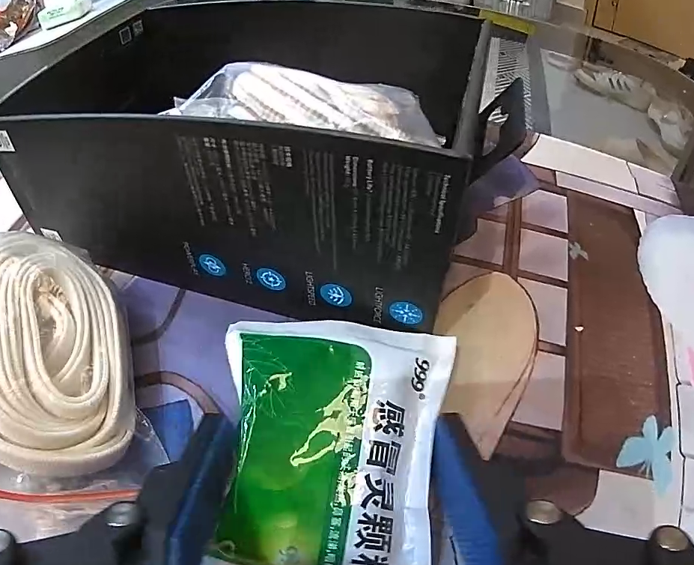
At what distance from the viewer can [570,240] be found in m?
0.183

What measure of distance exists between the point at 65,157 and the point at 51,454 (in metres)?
0.094

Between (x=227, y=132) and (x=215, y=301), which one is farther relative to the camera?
(x=215, y=301)

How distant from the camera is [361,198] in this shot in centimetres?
10.8

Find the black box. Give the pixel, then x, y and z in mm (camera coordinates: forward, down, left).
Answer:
[280, 214], at (120, -18, 17)

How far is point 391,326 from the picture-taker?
141 millimetres

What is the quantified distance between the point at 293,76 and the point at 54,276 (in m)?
0.092

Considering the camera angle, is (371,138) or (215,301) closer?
(371,138)

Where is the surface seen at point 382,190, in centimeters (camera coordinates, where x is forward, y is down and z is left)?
(10.4, -2.1, -0.8)

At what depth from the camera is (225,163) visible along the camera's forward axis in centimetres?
11.2

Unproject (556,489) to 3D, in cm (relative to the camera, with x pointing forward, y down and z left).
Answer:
(11.5, 5.9, -6.2)

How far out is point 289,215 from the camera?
11.9 centimetres

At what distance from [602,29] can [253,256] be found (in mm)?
2517

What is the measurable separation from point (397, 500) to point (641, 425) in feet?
0.294

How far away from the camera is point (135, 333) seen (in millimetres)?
152

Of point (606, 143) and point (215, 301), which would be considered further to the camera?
point (606, 143)

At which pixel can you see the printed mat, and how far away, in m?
[572, 394], 0.135 m

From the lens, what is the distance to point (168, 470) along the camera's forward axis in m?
0.083

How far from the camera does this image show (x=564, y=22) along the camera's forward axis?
178.5cm
